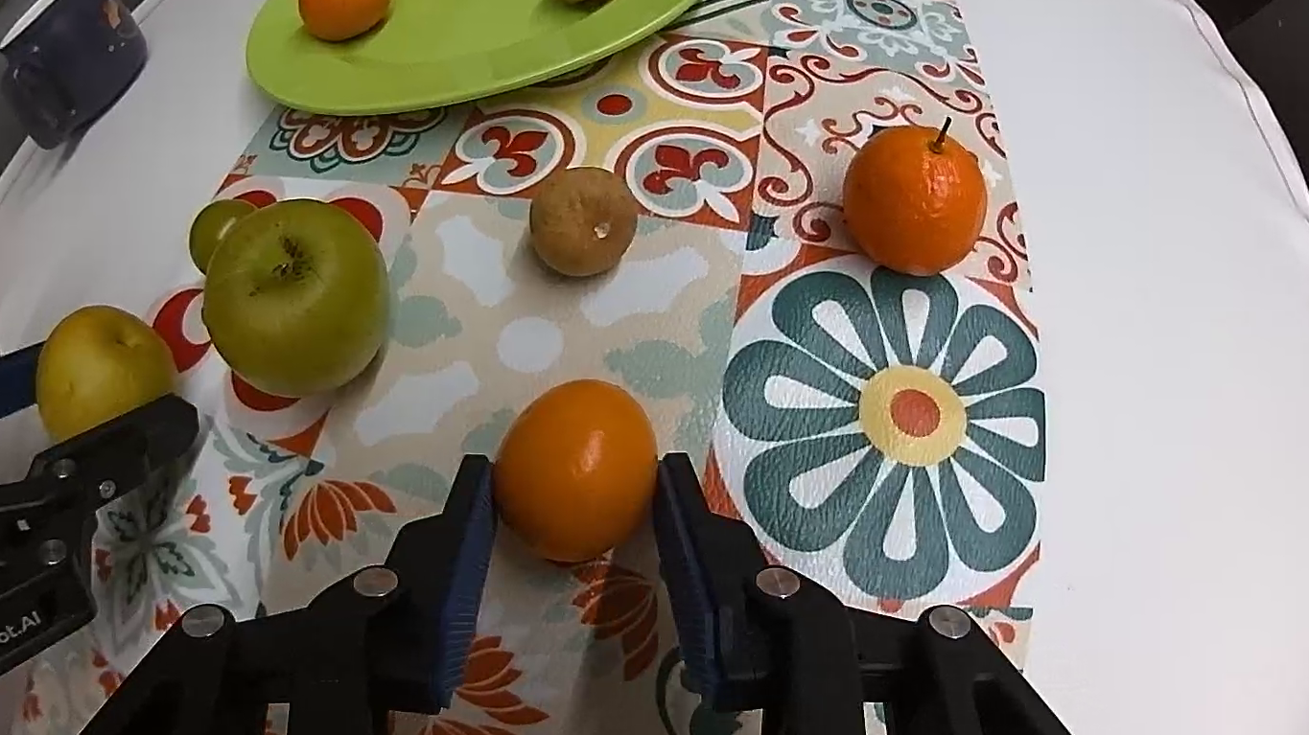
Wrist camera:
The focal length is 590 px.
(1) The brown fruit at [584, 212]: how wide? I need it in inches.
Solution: Approximately 1.0 inches
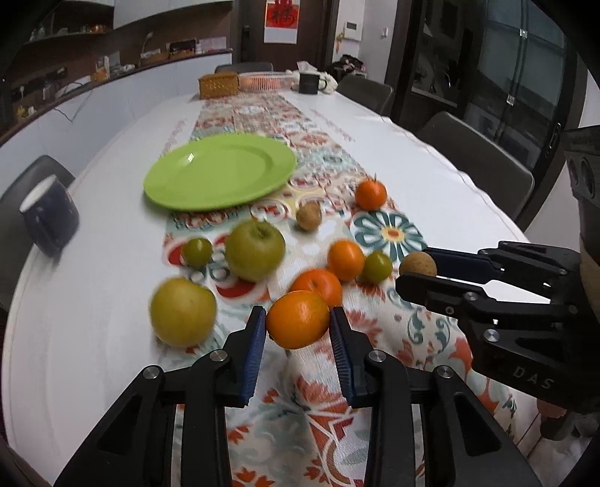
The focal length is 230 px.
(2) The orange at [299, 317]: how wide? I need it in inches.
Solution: Approximately 1.4 inches
